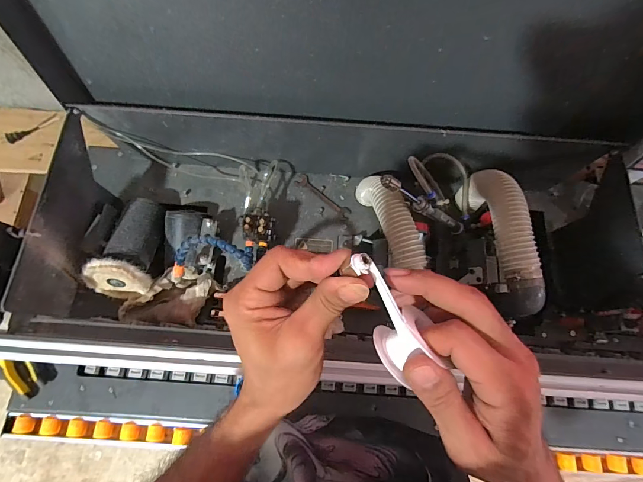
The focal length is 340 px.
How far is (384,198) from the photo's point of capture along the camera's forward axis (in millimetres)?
595

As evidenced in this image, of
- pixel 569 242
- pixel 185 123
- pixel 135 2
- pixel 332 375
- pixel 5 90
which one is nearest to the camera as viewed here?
pixel 332 375

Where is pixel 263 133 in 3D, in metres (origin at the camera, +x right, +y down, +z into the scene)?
(-0.115, -0.211, 0.661)

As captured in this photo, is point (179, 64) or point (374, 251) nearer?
point (179, 64)

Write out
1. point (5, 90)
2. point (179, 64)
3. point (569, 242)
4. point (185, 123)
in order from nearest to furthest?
1. point (179, 64)
2. point (185, 123)
3. point (569, 242)
4. point (5, 90)

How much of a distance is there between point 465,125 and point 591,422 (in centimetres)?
59.0

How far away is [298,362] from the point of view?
0.736 ft

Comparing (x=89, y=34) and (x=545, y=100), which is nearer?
(x=89, y=34)

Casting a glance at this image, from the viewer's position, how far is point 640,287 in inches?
19.79

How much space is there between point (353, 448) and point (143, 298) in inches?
16.92

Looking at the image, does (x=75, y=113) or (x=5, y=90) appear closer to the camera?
(x=75, y=113)

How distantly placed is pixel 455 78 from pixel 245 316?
0.613 metres

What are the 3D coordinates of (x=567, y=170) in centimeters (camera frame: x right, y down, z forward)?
(51.4, -14.8, 70.3)

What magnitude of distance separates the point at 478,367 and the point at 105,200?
2.204 feet

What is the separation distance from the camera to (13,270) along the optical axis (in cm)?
46.6

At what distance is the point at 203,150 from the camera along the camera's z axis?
652 millimetres

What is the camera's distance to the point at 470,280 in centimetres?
62.6

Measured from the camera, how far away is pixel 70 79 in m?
0.534

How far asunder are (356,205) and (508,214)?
28.9 cm

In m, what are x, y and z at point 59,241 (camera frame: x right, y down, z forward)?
(-0.419, 0.001, 0.538)

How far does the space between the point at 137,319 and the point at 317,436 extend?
38.7 centimetres

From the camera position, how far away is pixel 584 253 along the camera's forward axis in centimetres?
62.5

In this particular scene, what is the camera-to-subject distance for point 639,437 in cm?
60.1
